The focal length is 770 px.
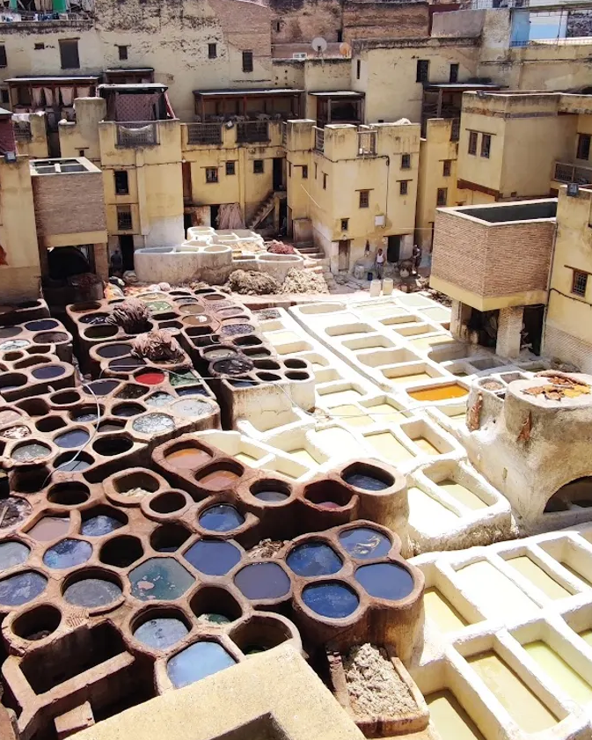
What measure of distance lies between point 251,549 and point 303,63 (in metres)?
31.7

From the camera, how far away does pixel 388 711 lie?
13353mm

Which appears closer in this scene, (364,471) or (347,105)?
(364,471)

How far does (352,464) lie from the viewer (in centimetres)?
1825

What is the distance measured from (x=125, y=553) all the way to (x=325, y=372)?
36.8 feet

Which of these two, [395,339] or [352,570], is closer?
[352,570]

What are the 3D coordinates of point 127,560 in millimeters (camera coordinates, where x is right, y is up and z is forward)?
(-3446, -3843, 15798)

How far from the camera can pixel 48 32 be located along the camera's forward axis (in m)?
36.7

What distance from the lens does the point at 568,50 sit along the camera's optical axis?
115ft

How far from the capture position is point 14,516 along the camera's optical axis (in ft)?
53.4

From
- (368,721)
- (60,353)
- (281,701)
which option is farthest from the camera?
(60,353)

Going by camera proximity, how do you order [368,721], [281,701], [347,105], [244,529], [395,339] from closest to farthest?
[281,701] → [368,721] → [244,529] → [395,339] → [347,105]

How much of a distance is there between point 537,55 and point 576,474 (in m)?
25.0

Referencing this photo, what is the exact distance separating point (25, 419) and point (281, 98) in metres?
27.6

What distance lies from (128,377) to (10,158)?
8.65 metres

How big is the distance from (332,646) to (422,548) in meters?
5.06

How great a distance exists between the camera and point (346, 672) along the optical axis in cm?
1378

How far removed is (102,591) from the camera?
14.6m

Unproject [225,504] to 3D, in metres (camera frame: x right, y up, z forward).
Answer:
(-1.56, -2.93, 17.12)

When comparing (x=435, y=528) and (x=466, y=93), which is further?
(x=466, y=93)

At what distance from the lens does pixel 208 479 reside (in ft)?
58.9

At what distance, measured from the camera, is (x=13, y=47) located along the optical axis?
3612 centimetres

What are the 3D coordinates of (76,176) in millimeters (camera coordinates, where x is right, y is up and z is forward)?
(-7681, 6784, 26148)
